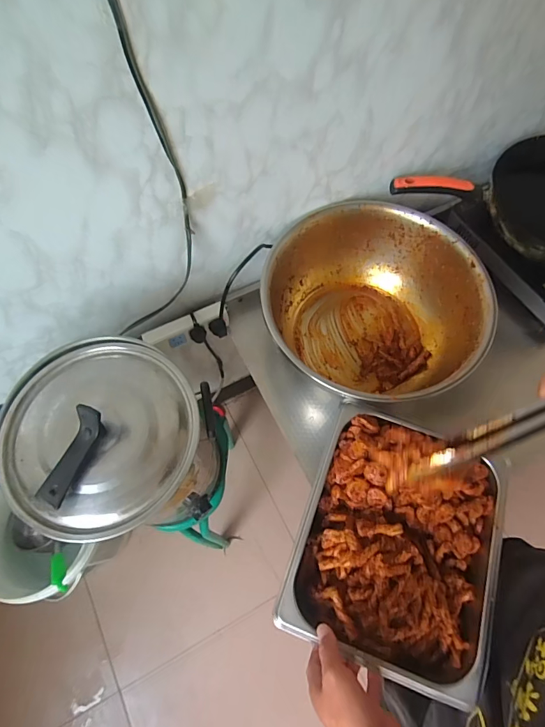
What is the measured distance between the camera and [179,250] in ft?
2.197

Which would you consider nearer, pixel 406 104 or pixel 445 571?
pixel 445 571

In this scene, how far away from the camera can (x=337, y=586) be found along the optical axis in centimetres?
53.7

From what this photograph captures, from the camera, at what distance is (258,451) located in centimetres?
134.9

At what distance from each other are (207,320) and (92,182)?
1.102ft

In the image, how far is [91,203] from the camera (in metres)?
0.517

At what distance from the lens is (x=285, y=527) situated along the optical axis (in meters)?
1.243

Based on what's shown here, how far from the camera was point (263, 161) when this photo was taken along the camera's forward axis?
592mm

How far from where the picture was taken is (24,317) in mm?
630

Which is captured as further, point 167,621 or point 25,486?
point 167,621

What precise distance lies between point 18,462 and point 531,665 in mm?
623

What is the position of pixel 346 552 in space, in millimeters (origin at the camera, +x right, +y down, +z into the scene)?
(99, 254, 536)

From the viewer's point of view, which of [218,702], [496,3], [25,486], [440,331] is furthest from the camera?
[218,702]

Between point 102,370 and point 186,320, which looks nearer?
point 102,370

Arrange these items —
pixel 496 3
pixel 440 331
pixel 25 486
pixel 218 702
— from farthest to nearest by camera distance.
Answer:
pixel 218 702 > pixel 440 331 > pixel 496 3 > pixel 25 486

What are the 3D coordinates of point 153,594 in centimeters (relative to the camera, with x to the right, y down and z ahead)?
(-35.2, 68.2, 117.9)

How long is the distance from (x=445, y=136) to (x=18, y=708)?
5.623 ft

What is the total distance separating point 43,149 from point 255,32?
0.882ft

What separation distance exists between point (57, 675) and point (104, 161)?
1334 millimetres

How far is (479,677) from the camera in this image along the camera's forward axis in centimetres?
48.2

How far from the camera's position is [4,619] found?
3.876 ft

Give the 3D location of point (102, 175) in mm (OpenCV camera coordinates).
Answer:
(-210, -232, 492)

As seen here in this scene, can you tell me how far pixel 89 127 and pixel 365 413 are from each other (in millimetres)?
514
